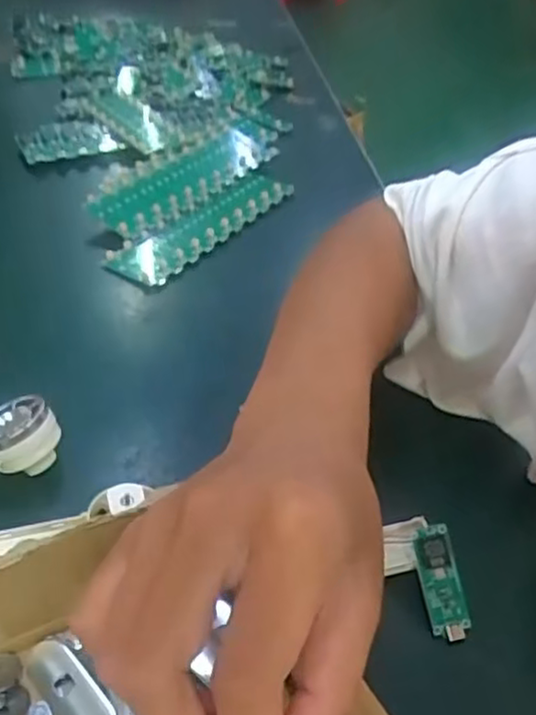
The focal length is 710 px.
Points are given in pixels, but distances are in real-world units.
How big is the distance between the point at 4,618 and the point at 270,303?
32.3 cm

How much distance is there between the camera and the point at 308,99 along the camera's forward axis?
0.777 meters

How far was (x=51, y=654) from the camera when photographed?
0.284 metres

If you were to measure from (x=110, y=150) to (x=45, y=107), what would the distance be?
113 millimetres

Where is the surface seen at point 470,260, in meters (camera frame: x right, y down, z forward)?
(0.095, -0.045, 0.349)

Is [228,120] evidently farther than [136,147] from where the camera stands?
Yes

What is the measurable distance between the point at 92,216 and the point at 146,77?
0.835 feet

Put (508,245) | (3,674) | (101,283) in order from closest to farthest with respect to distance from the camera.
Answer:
1. (3,674)
2. (508,245)
3. (101,283)

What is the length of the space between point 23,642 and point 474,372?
0.270 metres

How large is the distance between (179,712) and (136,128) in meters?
0.560

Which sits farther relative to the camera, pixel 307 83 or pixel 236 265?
pixel 307 83

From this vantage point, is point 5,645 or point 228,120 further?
point 228,120

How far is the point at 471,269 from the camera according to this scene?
34.9 cm

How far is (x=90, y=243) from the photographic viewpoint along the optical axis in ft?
1.781

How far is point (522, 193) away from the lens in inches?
12.88

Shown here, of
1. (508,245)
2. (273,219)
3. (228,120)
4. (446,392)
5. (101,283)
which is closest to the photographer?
(508,245)

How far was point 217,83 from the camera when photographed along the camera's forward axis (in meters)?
0.756

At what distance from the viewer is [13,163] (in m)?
0.607

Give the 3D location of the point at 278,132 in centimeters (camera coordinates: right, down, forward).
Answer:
(0.8, -20.9, 69.5)

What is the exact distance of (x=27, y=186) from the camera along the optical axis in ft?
1.935

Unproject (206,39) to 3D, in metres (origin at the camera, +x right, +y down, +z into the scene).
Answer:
(-0.071, -0.350, 0.827)

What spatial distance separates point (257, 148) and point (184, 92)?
12.3 centimetres

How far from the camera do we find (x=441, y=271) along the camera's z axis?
1.196ft
